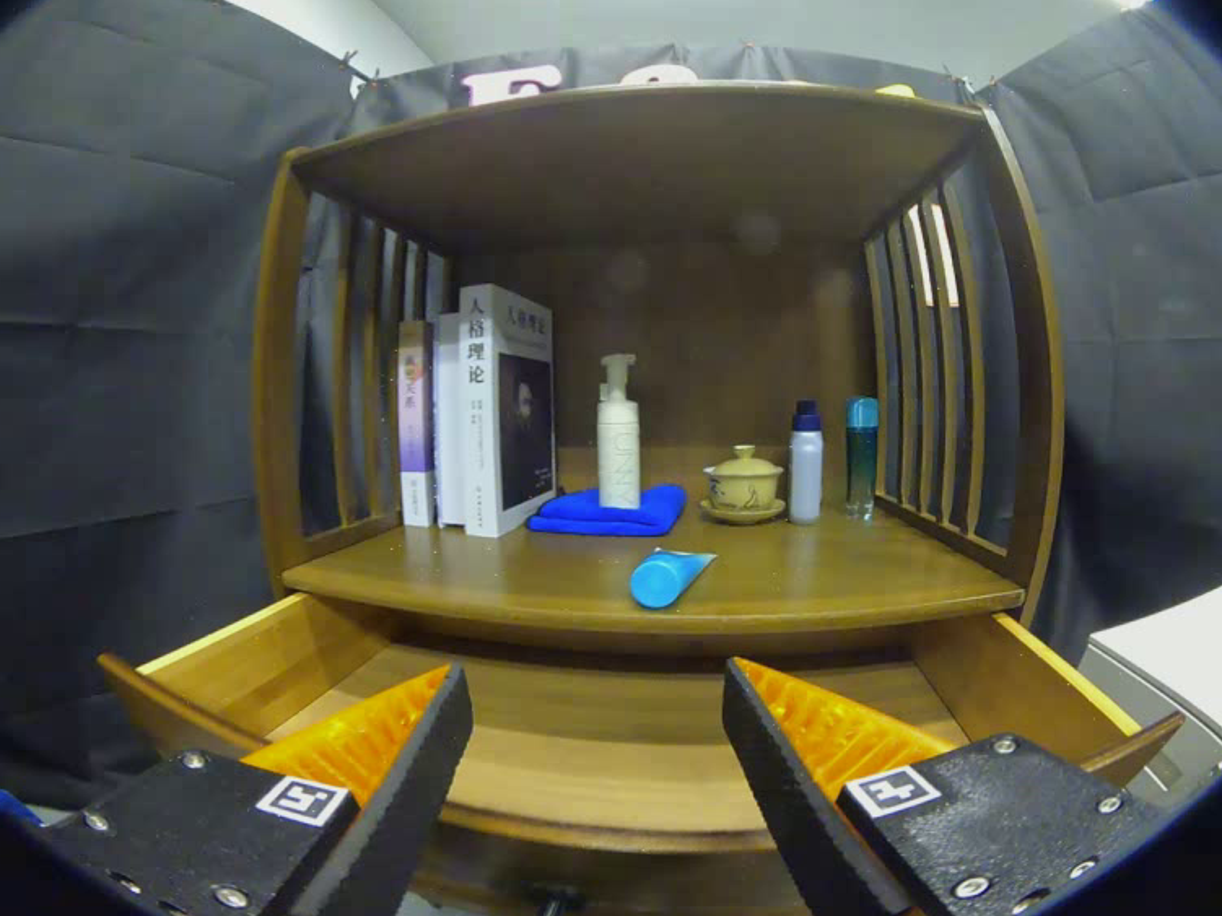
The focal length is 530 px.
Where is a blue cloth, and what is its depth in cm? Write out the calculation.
Pixel: (576, 516)
Edge pixels: (539, 510), (682, 510)
Apparent size = 682 - 539 = 143 px
Actual size ~ 13.9 cm
Distance = focal length * actual size / apparent size = 530 * 13.9 / 143 = 51.5 cm
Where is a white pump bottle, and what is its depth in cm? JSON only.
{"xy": [619, 410], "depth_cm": 53.7}
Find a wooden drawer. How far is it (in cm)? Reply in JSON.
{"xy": [597, 804], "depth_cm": 24.5}
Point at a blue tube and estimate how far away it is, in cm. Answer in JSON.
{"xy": [671, 568], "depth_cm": 29.9}
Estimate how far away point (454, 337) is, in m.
0.505
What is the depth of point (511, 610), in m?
0.308
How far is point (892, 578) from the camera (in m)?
0.316
